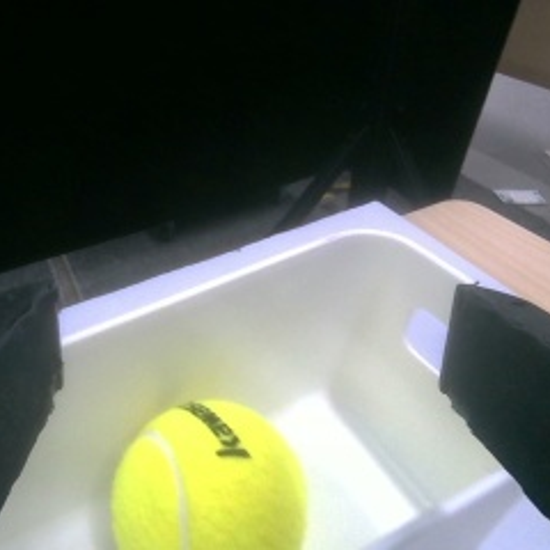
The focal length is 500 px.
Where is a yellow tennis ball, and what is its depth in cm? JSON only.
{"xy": [207, 491], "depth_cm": 14.9}
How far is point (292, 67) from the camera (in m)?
1.141
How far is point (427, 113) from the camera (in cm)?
120.9
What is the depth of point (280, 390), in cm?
22.8
